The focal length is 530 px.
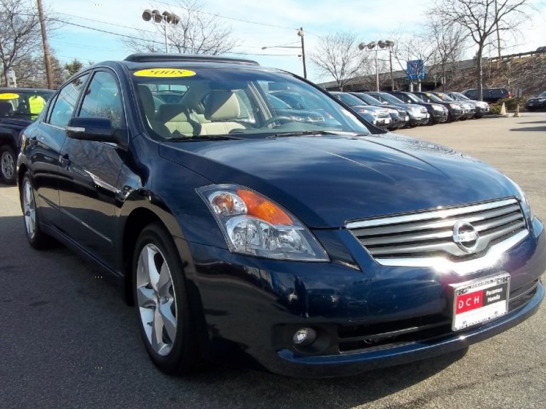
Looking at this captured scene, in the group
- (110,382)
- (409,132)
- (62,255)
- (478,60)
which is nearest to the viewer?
(110,382)

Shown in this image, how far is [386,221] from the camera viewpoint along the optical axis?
224cm

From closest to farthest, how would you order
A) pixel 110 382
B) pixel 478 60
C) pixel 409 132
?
pixel 110 382 → pixel 409 132 → pixel 478 60

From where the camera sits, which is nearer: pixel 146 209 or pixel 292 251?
pixel 292 251

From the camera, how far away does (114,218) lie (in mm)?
3153

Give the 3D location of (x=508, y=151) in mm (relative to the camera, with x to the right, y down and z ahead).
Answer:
(5502, -1238, 12375)

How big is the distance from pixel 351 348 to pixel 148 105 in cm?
196

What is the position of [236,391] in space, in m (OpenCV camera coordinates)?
(-0.17, 0.89, 2.55)

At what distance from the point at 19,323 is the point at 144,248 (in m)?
1.29

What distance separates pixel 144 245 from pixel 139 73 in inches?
50.4

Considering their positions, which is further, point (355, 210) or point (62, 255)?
point (62, 255)

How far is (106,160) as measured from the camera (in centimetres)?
332

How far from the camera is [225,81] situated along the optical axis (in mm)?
3720

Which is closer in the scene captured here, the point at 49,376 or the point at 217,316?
the point at 217,316

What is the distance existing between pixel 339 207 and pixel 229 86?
178cm

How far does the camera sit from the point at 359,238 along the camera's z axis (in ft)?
7.17

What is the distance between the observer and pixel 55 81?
45.8 meters

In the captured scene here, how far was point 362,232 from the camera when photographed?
2.20 metres

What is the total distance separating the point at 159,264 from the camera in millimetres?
2799

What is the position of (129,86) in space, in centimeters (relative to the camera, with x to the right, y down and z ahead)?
(-90, -75, 340)

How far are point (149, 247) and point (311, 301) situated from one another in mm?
1094

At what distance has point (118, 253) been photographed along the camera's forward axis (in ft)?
10.4

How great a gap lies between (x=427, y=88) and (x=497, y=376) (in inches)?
2487
